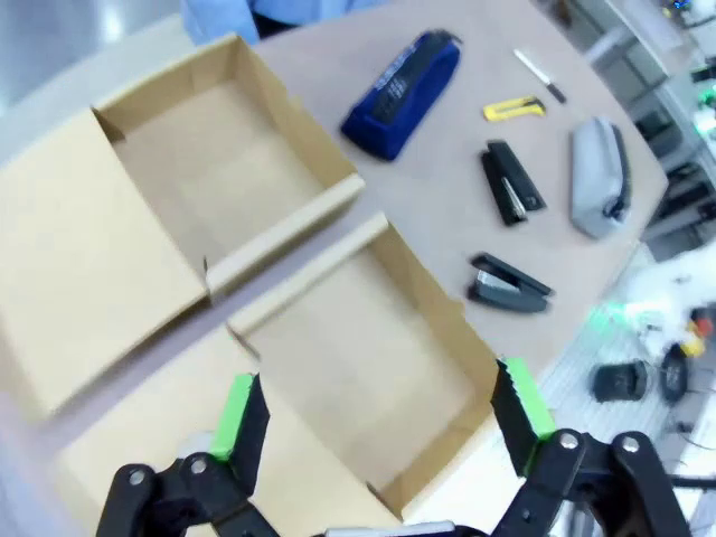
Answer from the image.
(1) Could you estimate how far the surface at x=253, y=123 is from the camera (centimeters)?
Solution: Approximately 46.4 centimeters.
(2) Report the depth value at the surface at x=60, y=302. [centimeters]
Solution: Approximately 26.9 centimeters.
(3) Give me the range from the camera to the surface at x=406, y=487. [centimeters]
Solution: Approximately 36.8 centimeters.
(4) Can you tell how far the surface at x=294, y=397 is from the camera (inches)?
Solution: Approximately 15.8 inches.
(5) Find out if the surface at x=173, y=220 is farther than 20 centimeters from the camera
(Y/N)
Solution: Y.
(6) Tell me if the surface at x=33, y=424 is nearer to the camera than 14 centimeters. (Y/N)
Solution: N.
